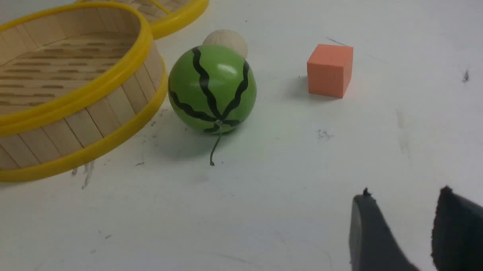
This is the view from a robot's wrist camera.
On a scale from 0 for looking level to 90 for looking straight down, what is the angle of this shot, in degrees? 42
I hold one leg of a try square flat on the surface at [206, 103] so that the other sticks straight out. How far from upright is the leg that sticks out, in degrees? 73
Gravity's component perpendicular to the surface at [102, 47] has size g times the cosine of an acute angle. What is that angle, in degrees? 3
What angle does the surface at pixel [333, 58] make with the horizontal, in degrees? 5
